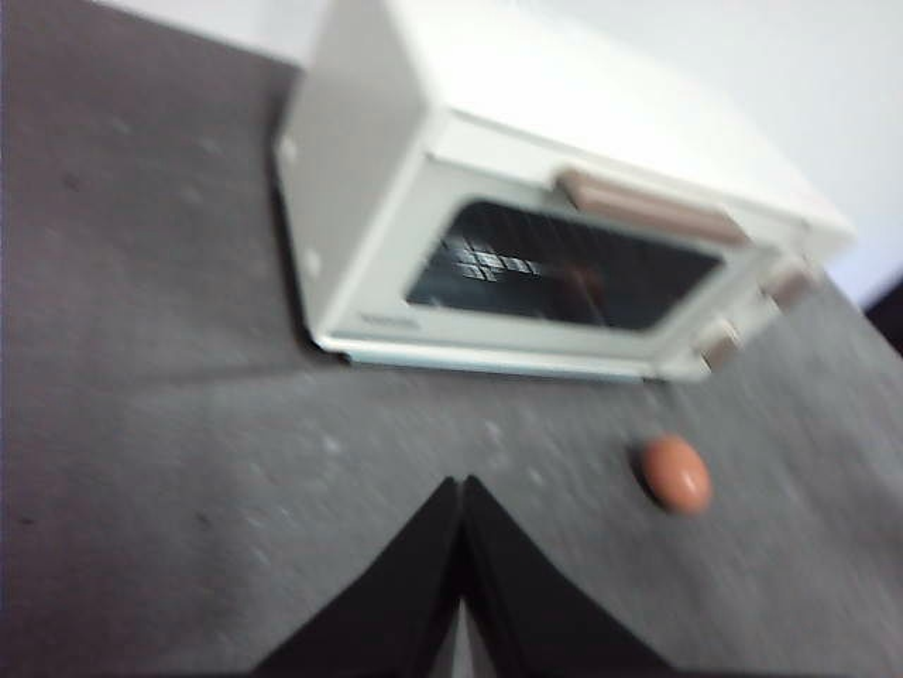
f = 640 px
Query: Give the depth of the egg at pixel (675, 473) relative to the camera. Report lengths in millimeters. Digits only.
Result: 478
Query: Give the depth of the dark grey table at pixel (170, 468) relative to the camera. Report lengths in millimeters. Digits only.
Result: 329
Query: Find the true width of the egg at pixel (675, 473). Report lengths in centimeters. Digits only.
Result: 4.6
